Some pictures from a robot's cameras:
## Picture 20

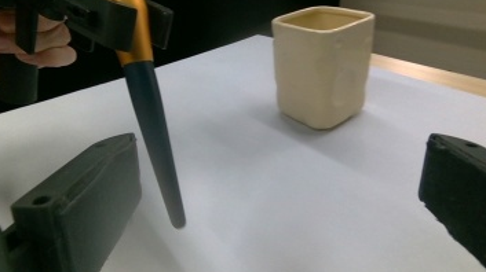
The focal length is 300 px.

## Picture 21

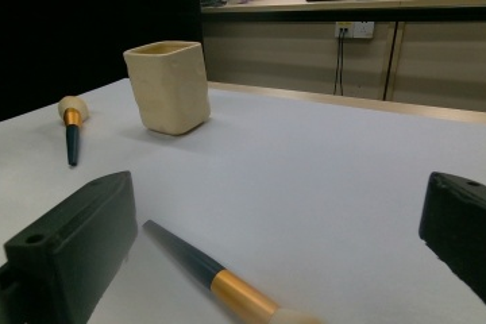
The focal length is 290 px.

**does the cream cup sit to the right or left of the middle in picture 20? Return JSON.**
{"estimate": "right"}

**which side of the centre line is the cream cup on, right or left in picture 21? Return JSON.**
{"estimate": "left"}

